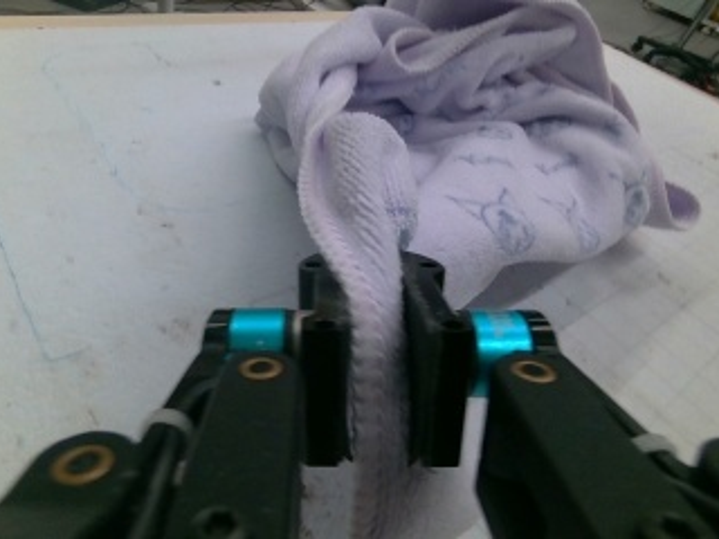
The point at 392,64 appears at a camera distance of 21.3 cm.
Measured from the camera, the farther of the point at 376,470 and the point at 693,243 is the point at 693,243.
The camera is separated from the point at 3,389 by 13.7 cm.
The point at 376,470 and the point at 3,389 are 12.1 cm apart.
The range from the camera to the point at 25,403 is 13.6 cm.
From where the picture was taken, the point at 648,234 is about 30.4 cm away.
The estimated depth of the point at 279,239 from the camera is 21.5 cm.
